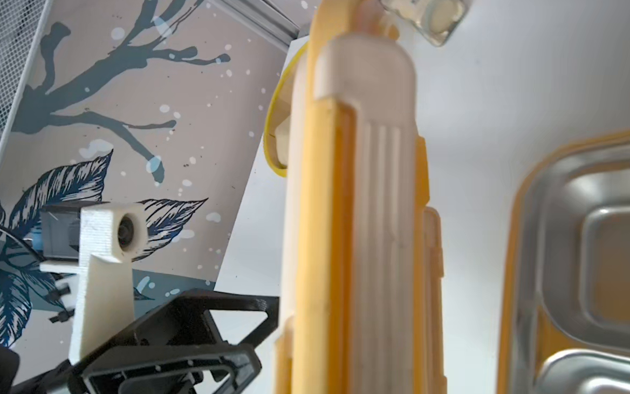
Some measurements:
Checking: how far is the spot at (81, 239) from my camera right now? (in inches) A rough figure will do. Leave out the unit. 8
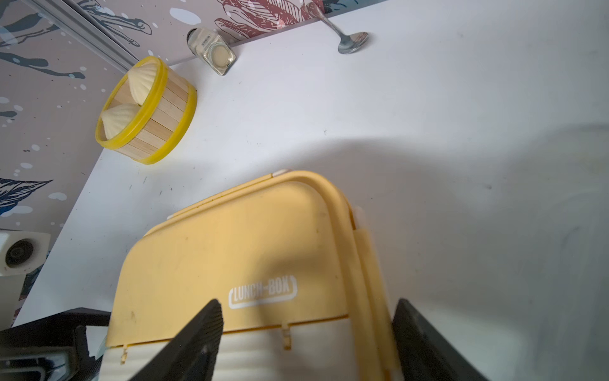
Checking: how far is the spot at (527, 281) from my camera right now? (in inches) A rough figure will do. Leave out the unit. 5
